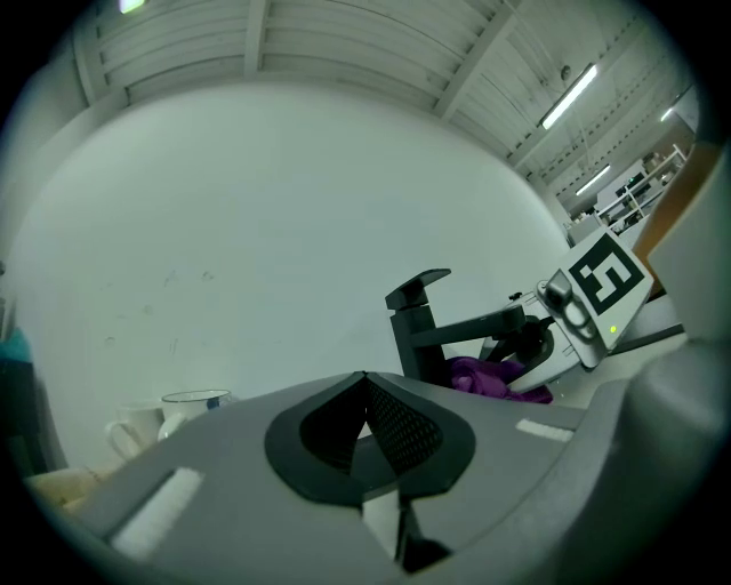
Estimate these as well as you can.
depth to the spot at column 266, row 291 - 22.3 centimetres
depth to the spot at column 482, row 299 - 36.0 centimetres
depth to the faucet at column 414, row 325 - 19.9 centimetres
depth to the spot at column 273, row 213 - 27.0 centimetres
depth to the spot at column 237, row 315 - 19.8 centimetres
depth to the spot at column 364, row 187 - 36.6 centimetres
